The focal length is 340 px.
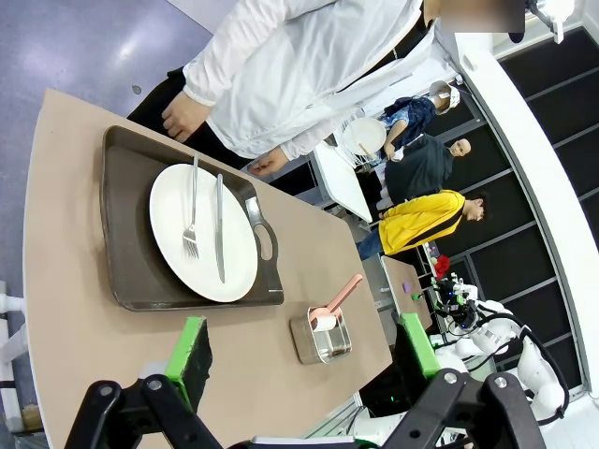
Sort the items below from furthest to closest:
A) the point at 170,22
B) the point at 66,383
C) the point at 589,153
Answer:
the point at 589,153, the point at 170,22, the point at 66,383

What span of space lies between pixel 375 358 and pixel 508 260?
3.146m

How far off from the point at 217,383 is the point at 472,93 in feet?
14.180

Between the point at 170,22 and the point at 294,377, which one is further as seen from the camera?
the point at 170,22

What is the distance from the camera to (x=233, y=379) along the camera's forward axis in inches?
19.73

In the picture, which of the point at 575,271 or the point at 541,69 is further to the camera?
the point at 541,69

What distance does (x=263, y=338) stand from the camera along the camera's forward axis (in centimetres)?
61.2

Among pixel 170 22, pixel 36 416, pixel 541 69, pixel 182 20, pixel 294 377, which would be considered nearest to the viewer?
pixel 294 377

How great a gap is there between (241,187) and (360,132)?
5.237 ft

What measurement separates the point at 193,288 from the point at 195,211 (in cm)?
13.8

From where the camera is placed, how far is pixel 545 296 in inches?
121.87

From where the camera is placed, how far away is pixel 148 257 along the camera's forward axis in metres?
0.458

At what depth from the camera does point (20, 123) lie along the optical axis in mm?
1046

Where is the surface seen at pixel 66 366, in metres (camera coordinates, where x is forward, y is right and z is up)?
(0.288, -0.252, -0.149)

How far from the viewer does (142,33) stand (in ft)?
6.521

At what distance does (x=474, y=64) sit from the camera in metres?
3.433

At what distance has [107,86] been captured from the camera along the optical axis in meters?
1.569

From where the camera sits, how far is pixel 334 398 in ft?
2.396

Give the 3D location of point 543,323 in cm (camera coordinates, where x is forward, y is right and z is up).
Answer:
(308.1, 280.4, -107.3)

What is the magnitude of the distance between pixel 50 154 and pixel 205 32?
318.1cm

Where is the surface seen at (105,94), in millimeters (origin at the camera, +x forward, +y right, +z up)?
(1542, -1052, 738)

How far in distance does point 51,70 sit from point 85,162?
1426mm

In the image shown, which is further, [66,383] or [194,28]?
[194,28]
